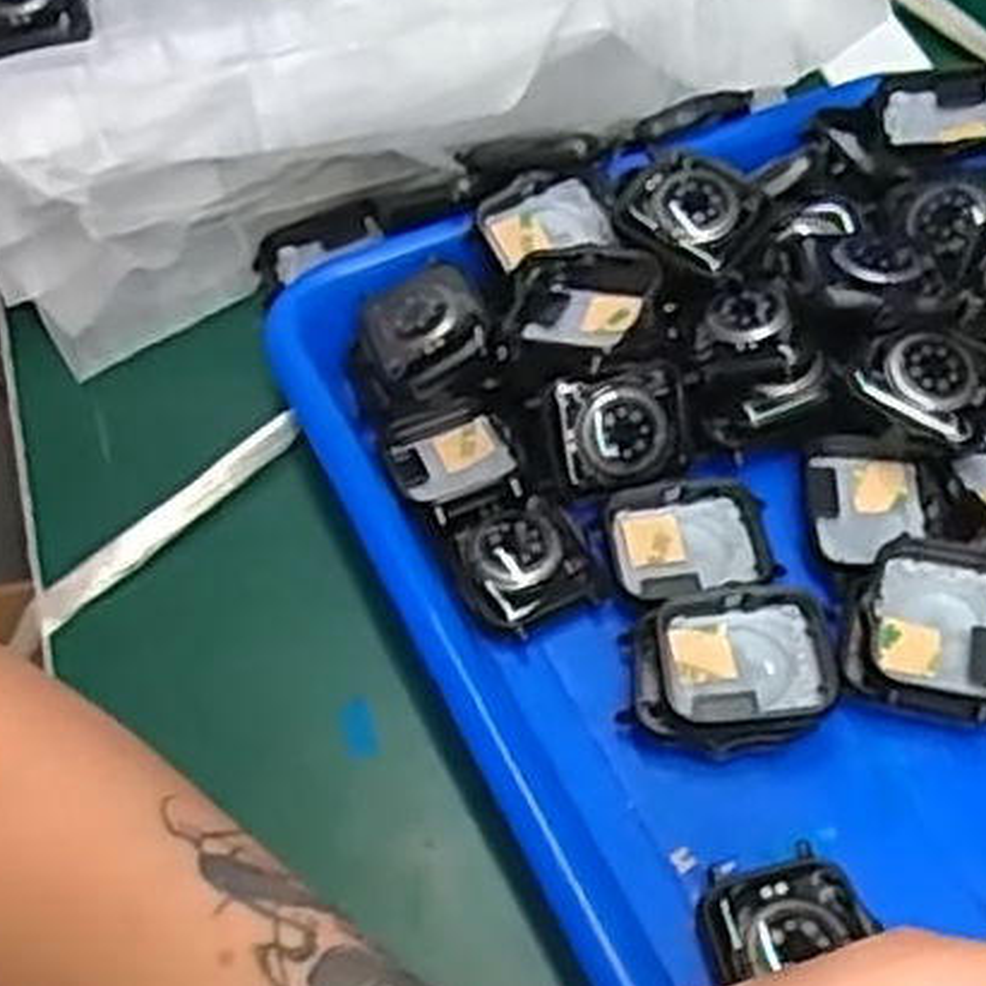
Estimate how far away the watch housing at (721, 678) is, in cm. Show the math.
Endpoints: (629, 671), (838, 671)
Physical span: about 5.3 cm
Span in the image = 838 - 629 = 209 px
Focal length: about 1360 px
Distance = focal length * physical span / span in the image = 1360 * 5.3 / 209 = 34.5 cm
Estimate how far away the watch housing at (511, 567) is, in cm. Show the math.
Endpoints: (456, 592), (578, 531)
Physical span: about 3.7 cm
Span in the image = sqrt((578 - 456)^2 + (592 - 531)^2) = 136 px
Distance = focal length * physical span / span in the image = 1360 * 3.7 / 136 = 37.0 cm
